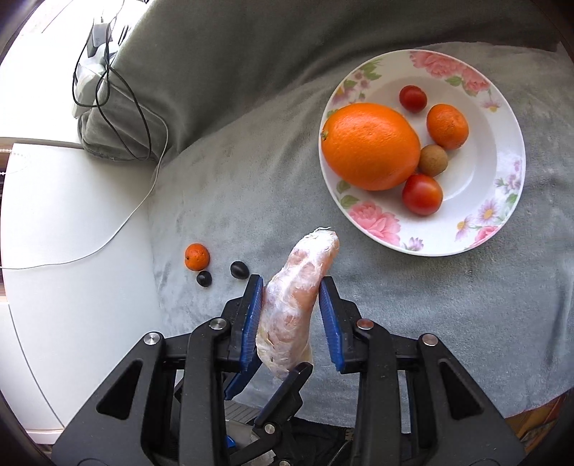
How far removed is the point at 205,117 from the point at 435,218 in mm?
334

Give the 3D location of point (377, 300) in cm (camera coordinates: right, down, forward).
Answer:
(8.0, 6.7, 18.0)

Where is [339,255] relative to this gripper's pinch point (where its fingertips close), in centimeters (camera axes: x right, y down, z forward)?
(4.7, -0.9, 7.2)

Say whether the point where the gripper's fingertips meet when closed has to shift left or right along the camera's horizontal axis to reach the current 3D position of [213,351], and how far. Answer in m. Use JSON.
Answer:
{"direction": "left", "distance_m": 0.027}

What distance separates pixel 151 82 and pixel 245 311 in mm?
292

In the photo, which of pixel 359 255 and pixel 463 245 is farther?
pixel 359 255

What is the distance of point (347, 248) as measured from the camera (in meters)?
0.197

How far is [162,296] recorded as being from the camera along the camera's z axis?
398 mm

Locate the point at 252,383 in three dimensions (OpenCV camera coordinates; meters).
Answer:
(-0.053, 0.228, 0.257)

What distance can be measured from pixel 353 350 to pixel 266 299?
60mm

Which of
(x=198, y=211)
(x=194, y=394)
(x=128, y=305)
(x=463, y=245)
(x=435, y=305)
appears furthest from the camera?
(x=128, y=305)

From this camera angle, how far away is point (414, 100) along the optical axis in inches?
5.53

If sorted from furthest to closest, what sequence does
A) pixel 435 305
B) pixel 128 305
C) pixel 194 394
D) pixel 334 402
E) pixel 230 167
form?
1. pixel 128 305
2. pixel 230 167
3. pixel 334 402
4. pixel 435 305
5. pixel 194 394

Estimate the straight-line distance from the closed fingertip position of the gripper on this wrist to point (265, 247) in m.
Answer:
0.123

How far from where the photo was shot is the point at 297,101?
22.3 cm

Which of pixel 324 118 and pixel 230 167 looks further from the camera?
pixel 230 167

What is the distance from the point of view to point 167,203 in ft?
1.245

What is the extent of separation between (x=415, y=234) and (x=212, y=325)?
5.69 inches

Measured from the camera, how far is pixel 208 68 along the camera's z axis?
0.661 ft

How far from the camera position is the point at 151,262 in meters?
0.427

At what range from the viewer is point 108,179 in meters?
0.351

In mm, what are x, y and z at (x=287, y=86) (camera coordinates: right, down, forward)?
(-1, -186, 251)

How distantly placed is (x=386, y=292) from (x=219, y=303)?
22.6cm

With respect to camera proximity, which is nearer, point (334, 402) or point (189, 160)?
point (334, 402)

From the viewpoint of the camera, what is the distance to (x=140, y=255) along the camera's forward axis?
0.407m

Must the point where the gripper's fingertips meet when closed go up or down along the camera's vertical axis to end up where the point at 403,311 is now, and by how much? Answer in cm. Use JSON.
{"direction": "down", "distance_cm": 3.8}

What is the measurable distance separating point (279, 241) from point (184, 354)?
7.04 inches
